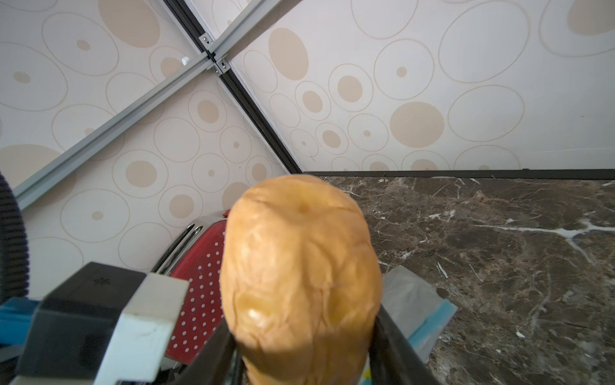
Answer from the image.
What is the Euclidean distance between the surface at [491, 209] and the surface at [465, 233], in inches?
Approximately 2.3 inches.
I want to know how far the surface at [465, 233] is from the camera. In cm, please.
Depth: 36.0 centimeters.
